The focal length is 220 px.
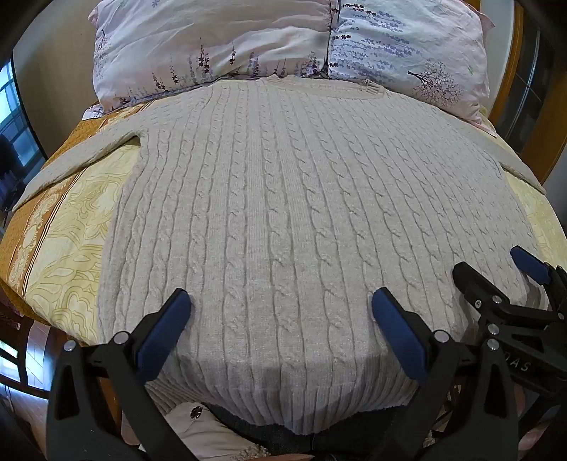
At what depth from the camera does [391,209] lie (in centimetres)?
14.5

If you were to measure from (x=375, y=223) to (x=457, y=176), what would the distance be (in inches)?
5.84

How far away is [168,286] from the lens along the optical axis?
110 millimetres

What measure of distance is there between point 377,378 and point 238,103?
322 mm

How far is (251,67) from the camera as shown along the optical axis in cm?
31.3

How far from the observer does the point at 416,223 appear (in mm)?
139

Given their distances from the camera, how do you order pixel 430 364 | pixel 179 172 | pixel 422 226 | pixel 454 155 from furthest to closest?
pixel 454 155 → pixel 179 172 → pixel 422 226 → pixel 430 364

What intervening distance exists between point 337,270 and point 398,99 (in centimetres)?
36.0

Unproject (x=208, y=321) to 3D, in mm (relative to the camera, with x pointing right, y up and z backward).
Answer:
(-38, -46, -101)

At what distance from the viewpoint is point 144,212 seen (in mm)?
139

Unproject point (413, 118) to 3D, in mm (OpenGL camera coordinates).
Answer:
(199, 172, -257)

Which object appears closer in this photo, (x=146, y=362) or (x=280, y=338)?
(x=146, y=362)

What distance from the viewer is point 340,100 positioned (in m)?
0.272

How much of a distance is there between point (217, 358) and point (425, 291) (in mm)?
123

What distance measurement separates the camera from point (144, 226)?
5.20 inches

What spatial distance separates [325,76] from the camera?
34.2 centimetres

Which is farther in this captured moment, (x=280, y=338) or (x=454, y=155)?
(x=454, y=155)
